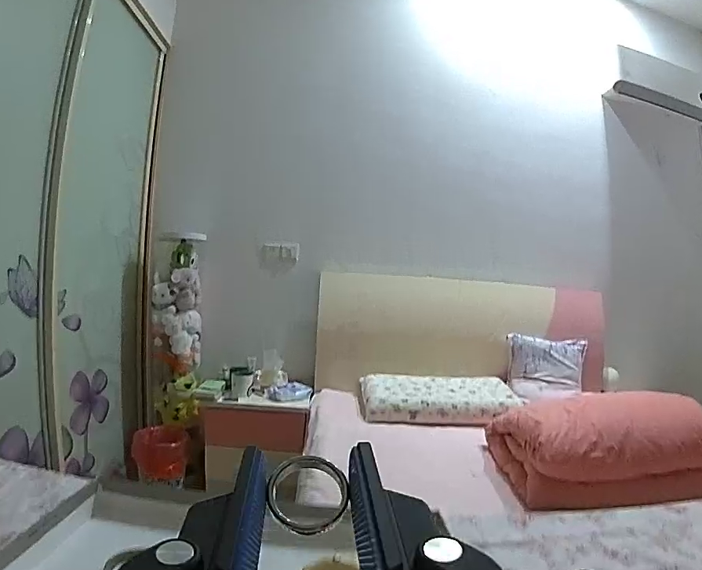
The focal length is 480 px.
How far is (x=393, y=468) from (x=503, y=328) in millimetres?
1148

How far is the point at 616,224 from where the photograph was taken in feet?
7.951

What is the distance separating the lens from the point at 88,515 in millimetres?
364

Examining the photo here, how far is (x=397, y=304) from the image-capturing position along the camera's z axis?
2288 millimetres

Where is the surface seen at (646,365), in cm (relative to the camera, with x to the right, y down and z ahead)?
(171.4, 41.2, 238.9)

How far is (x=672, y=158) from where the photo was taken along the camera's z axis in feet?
8.075

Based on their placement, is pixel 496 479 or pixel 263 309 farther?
pixel 263 309

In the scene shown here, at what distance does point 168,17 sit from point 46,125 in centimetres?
128.9

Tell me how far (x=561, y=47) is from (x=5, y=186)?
9.356 feet

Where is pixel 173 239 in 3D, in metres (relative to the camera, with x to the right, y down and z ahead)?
(-0.854, -0.234, 2.244)

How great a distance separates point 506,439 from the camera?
1.413 meters

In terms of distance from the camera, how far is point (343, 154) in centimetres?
238.1

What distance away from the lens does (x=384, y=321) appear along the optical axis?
2277 mm

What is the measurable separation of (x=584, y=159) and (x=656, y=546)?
2.490 meters

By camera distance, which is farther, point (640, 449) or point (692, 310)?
point (692, 310)

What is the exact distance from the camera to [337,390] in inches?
88.11
